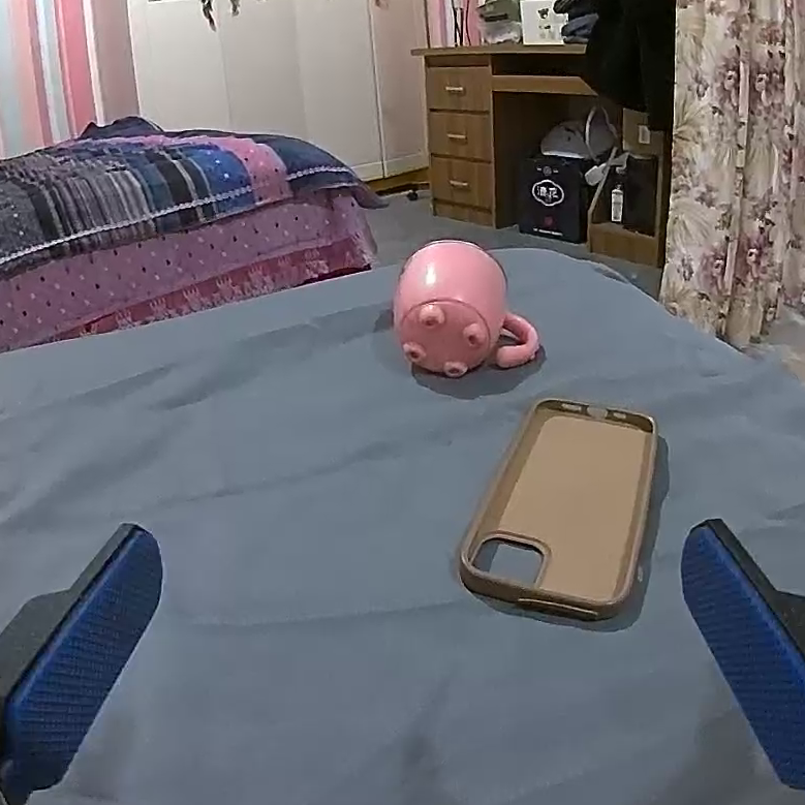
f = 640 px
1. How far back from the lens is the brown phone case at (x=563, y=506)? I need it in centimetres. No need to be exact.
30 cm
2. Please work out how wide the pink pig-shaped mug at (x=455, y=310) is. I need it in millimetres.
82 mm
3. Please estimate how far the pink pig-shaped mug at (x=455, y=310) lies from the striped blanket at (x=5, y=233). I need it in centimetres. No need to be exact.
101 cm
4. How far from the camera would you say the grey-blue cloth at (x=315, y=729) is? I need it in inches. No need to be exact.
8 in
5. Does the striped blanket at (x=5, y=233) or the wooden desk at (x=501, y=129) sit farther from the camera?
the wooden desk
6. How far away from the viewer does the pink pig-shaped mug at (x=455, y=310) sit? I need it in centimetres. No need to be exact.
40 cm
